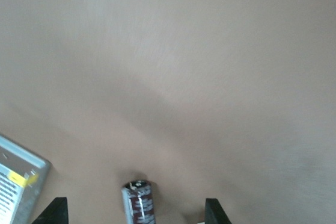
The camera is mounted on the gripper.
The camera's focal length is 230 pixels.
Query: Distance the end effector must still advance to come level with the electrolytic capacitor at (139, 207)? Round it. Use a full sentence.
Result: The forward offset of the electrolytic capacitor at (139, 207) from the gripper's fingertips along the tool axis is 7 centimetres.
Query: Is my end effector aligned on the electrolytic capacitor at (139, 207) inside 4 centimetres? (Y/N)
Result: Y
